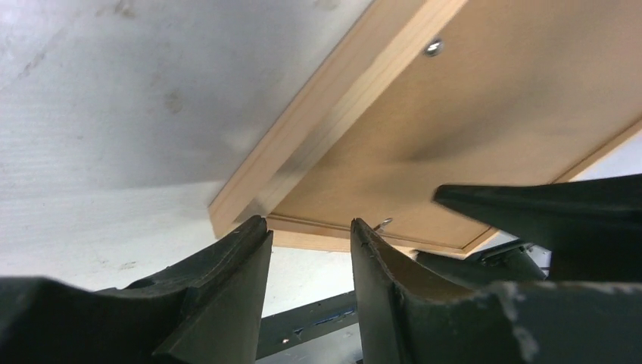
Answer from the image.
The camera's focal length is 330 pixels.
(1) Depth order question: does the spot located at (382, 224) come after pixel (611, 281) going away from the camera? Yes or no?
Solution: yes
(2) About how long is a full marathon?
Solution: About 42.2 kilometres
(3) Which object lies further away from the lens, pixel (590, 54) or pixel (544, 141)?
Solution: pixel (544, 141)
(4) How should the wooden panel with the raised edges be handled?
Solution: Grip it gently by its raised edge and keep it level so it doesn't get scraped.
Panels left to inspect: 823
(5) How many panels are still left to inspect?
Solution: 823 panels
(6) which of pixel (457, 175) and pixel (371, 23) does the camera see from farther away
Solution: pixel (457, 175)
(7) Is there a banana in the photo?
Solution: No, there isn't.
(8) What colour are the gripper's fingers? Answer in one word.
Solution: Black
